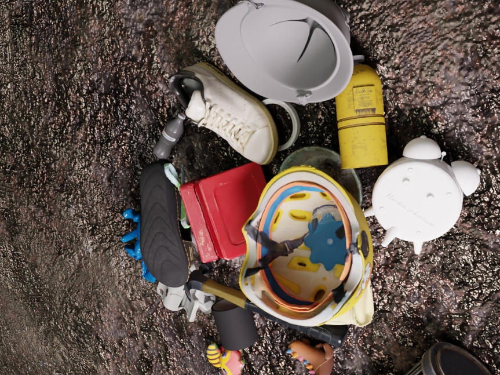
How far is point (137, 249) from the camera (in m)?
1.145
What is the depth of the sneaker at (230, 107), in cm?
92.1
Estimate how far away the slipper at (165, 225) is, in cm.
109.1
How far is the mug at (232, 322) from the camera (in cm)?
109.7
